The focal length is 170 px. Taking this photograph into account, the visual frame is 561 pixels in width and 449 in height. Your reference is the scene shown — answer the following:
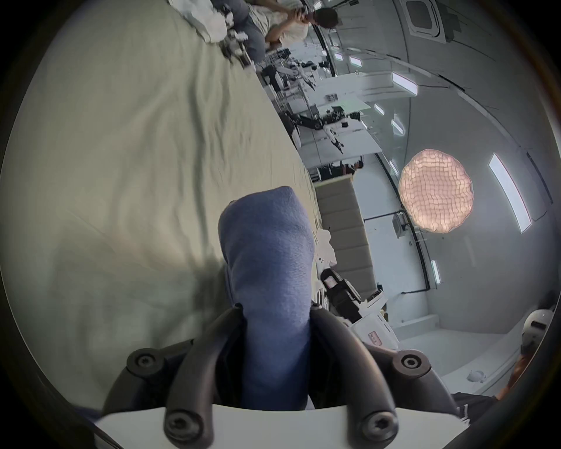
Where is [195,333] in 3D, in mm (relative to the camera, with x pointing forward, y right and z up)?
(161, -108, -137)

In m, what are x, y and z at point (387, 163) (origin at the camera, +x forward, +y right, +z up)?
(6.725, 5.217, 3.018)

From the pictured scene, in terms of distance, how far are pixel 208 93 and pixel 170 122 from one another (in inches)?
6.22

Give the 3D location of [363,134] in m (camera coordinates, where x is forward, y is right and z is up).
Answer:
(2.961, 1.786, 1.970)

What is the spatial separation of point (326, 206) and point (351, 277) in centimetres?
62.0

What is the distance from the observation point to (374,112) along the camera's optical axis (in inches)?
211.72

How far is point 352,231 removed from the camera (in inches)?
47.27

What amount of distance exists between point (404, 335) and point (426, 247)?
3566 millimetres

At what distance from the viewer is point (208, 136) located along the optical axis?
0.837 feet

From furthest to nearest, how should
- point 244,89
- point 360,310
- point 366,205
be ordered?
point 366,205, point 244,89, point 360,310

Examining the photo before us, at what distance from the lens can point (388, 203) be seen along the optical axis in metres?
6.073

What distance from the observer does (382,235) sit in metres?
6.144

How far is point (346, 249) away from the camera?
1.165m

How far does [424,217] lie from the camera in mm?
1213

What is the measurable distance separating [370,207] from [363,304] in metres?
7.147

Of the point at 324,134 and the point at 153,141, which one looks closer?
the point at 153,141

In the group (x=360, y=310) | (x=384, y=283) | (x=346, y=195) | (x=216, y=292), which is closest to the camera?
(x=216, y=292)

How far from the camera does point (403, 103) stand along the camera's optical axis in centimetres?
415.2

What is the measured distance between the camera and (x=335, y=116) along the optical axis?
2.288 m

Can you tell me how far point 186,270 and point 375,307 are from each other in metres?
0.331

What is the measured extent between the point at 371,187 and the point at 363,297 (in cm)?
710.9

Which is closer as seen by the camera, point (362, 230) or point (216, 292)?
point (216, 292)

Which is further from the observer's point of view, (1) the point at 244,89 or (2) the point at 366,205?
(2) the point at 366,205
